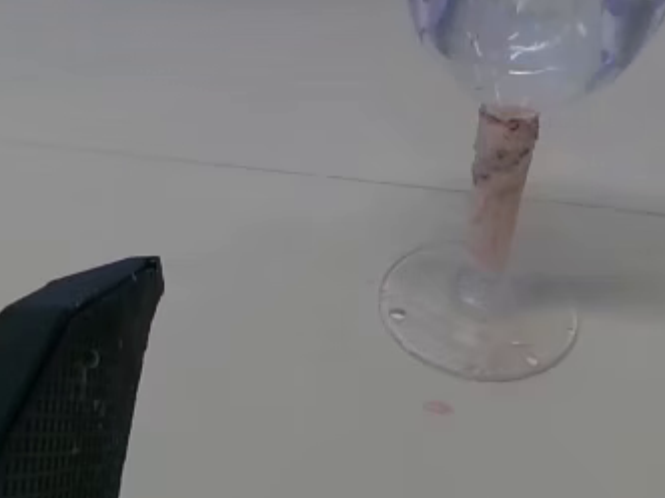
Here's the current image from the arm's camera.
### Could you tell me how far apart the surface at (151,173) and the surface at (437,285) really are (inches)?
Roughly 5.2 inches.

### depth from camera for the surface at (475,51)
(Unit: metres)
Roughly 0.206 metres.

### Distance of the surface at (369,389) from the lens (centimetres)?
Roughly 24.6 centimetres.

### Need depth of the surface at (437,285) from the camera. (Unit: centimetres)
Roughly 28.3 centimetres.

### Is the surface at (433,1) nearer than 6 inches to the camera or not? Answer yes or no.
No.

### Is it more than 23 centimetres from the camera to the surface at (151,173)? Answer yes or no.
Yes.

